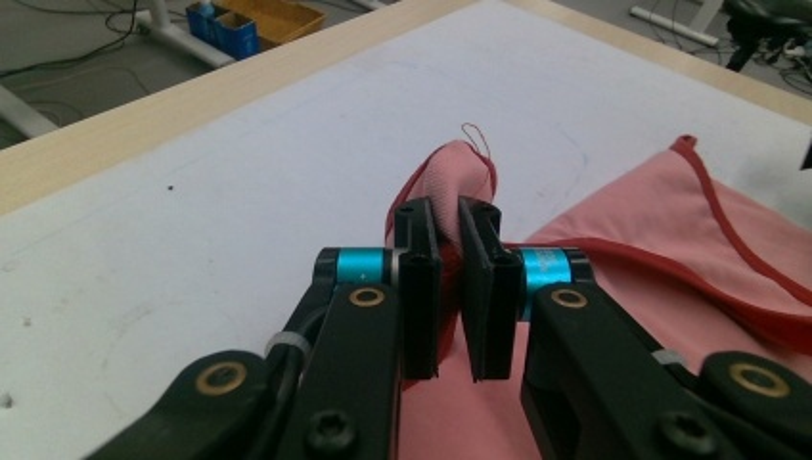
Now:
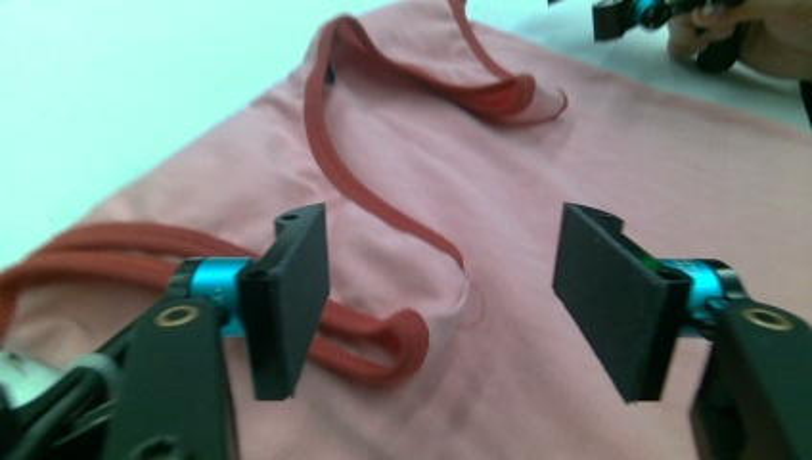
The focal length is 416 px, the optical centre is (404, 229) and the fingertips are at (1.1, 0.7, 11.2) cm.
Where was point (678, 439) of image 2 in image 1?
out of view
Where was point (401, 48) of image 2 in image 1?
[653, 233]
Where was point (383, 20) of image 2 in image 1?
[633, 198]
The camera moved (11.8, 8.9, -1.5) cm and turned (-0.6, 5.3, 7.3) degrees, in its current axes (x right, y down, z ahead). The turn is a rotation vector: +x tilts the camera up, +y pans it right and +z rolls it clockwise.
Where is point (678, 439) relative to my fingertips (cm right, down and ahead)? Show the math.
In image 1: out of view, so can't triangulate
Estimated depth ≈ 13.0 cm
Right of the camera ≈ 8.7 cm
Down from the camera ≈ 6.7 cm
From the fingertips = (right, down, depth) - fingertips = (8.7, 6.7, 13.0) - (1.1, 0.7, 11.2) = (7.6, 6.0, 1.8) cm
Between the fingers? no
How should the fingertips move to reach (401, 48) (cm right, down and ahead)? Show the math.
In image 1: (653, 233)
Lens distortion: small
Without the rotation = (653, 233) rotated by (0.6, -5.3, -7.3) degrees = (602, 201)
Parallax in x = 602 - 401 = 201 px
Pixels from centre = 602 - 404 = 198 px
Depth = (focal length × move right - pixels from centre × move ahead) / parallax = (416 × 11.8 - 198 × (-1.5)) / 201 = (4908.8 - (-297)) / 201 = 5205.8 / 201 = 25.9 cm
Right of the camera = (x - centre x) × depth / focal length = (401 - 404) × 25.9 / 416 = -0.2 cm
Down from the camera = (y - centre y) × depth / focal length = (48 - 229) × 25.9 / 416 = -11.3 cm
From the fingertips = (right, down, depth) - fingertips = (-0.2, -11.3, 25.9) - (1.1, 0.7, 11.2) = (-1.3, -12.0, 14.7) cm
Between the fingers? no
